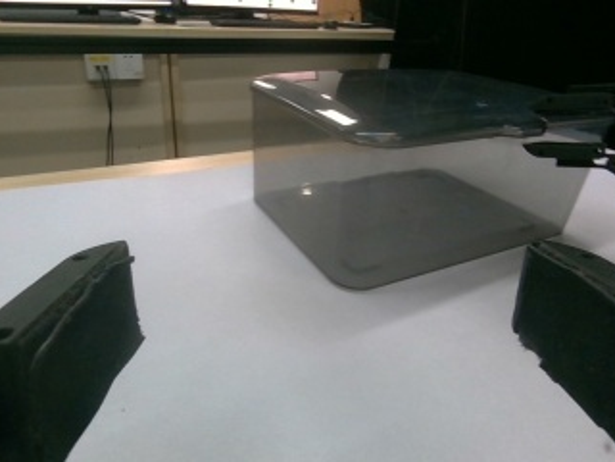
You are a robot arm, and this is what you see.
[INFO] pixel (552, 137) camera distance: 11.1 in.
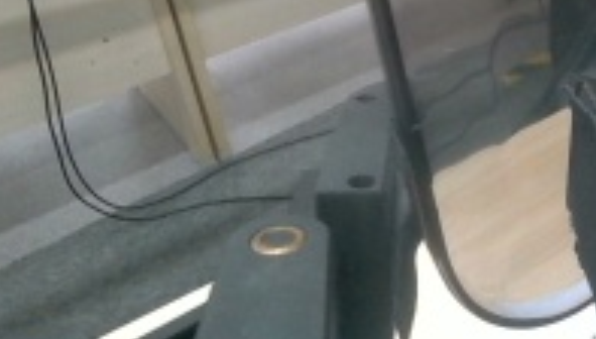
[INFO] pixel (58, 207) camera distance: 59.0 in.
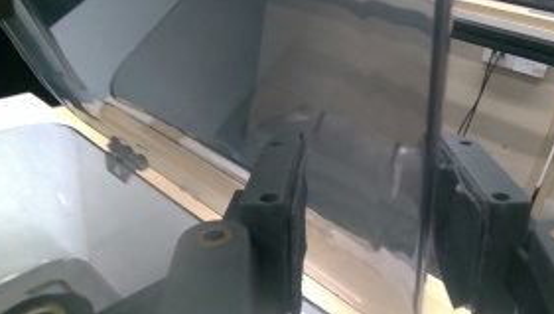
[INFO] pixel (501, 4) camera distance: 45.2 in.
